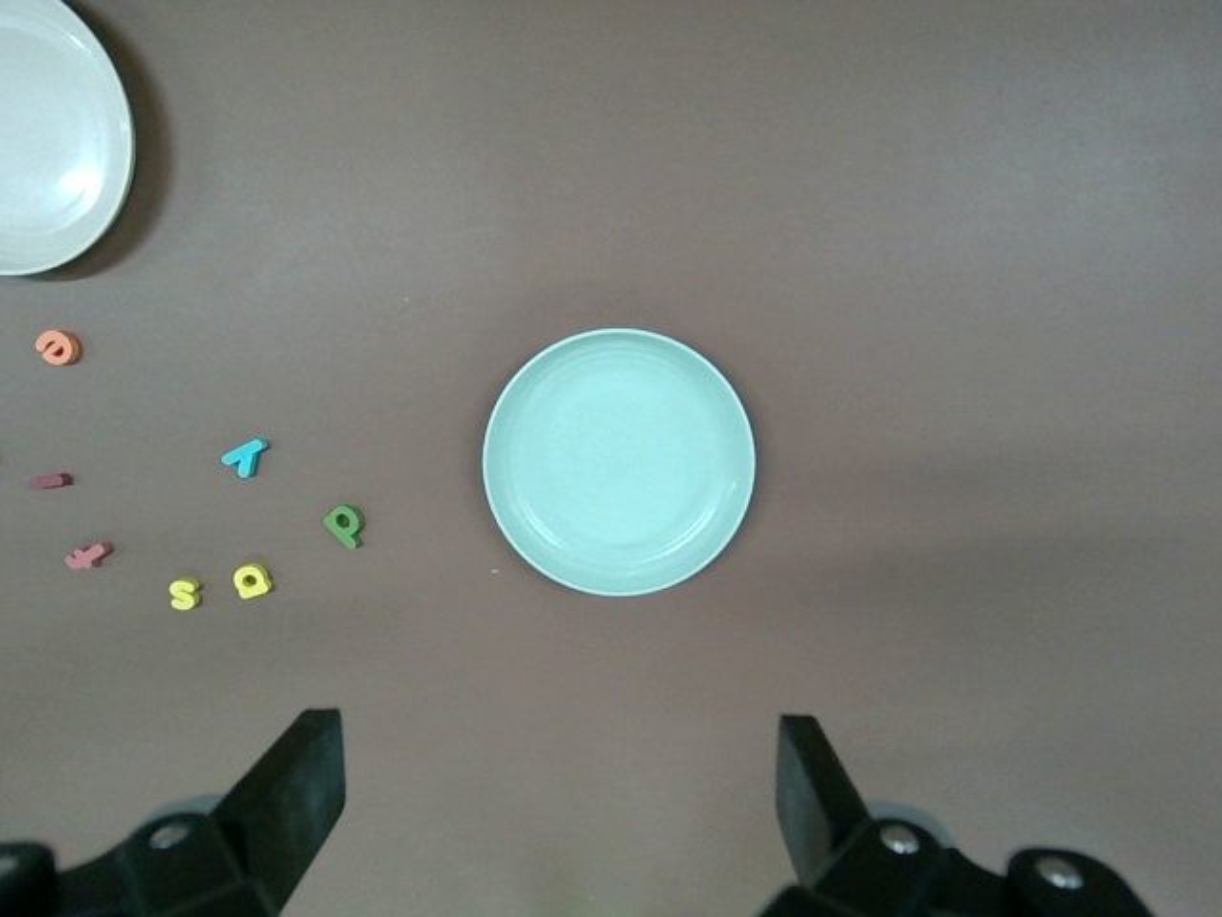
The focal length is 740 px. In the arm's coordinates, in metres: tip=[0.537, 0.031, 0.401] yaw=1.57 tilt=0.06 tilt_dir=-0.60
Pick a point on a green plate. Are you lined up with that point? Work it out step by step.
Green plate: pixel (619, 465)
Spot straight below the gripper: (613, 454)
Offset right in the picture ≈ 0.005 m
Offset up in the picture ≈ -0.009 m
Picture right, in the arm's axes = (cos(yaw), sin(yaw)) = (cos(1.57), sin(1.57)) = (0.001, 1.000)
Picture up, in the arm's axes = (-sin(yaw), cos(yaw)) = (-1.000, 0.001)
Move = offset right × picture right + offset up × picture up = 0.005 × (0.001, 1.000) + (-0.009) × (-1.000, 0.001) = (0.009, 0.005) m
Target = tip + move = (0.537, 0.031) + (0.009, 0.005) = (0.546, 0.036) m
Distance to move = √(0.009² + 0.005²) = 0.010 m
Lined up (within 0.02 m)? 0.010 < 0.02, so yes
